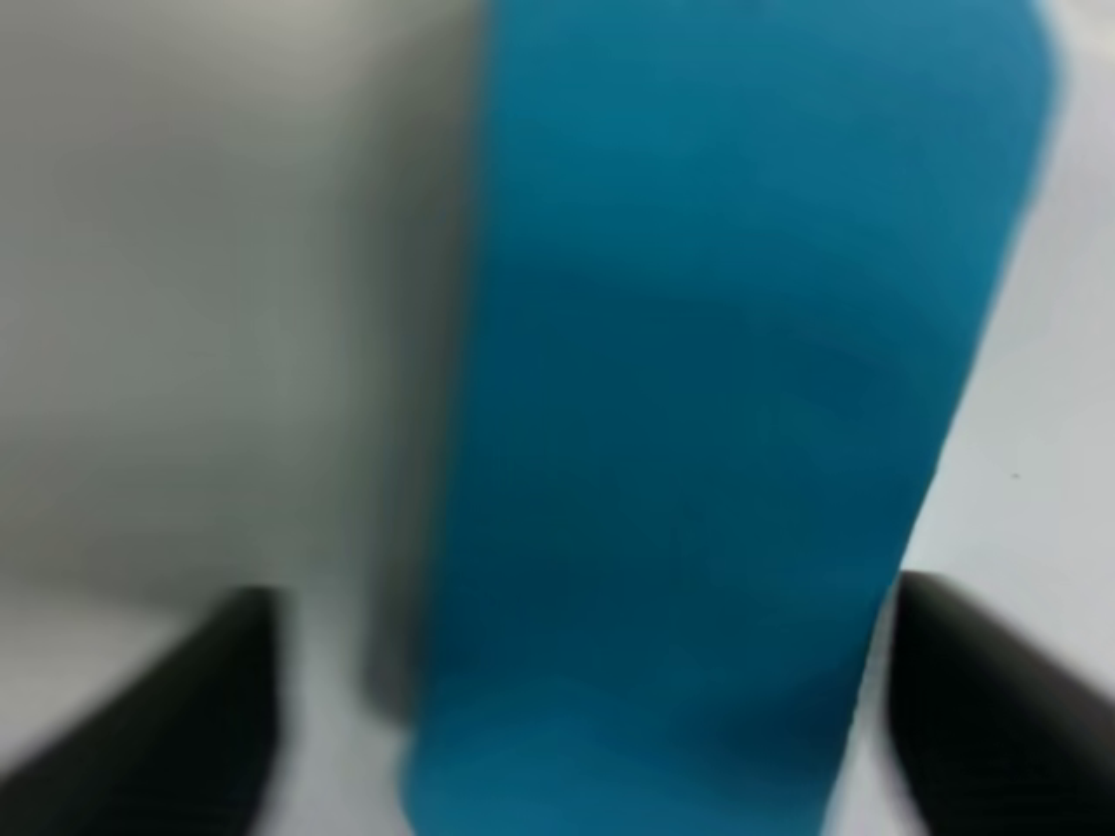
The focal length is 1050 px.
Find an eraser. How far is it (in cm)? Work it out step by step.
Pixel: (730, 418)
Edges: (462, 389), (942, 441)
Size in pixels = √((942 - 462)² + (441 - 389)²) = 483 px
Actual size ≈ 5.4 cm
Distance = focal length × actual size / size in pixels = 1050 × 5.4 / 483 = 11.7 cm
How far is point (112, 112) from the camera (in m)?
0.115
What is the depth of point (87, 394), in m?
0.123
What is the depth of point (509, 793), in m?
0.128
